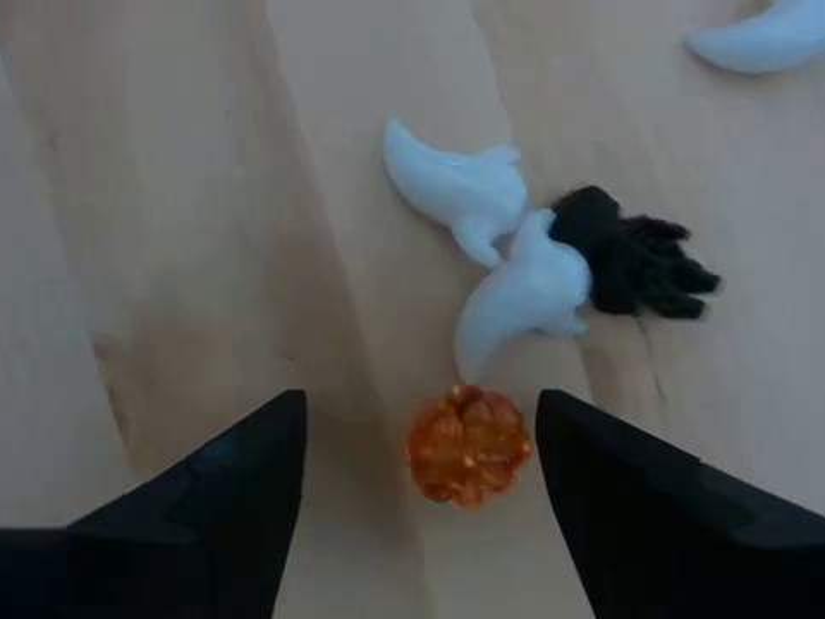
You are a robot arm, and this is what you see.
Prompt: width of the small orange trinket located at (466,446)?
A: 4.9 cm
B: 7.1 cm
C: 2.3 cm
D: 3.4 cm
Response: C

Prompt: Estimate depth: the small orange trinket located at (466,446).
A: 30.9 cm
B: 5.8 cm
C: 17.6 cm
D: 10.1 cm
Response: D

